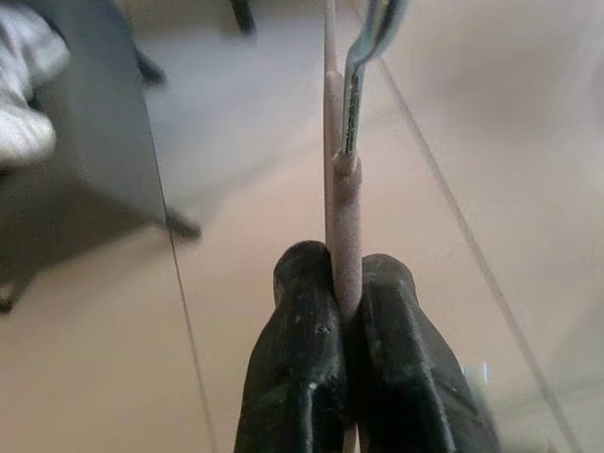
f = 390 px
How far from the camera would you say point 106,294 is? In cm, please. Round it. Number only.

86

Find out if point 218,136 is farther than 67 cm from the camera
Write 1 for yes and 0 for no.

1

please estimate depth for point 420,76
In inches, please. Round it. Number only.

33

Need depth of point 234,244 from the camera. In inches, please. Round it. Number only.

32

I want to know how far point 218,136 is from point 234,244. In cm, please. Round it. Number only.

27

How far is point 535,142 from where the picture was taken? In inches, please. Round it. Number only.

30

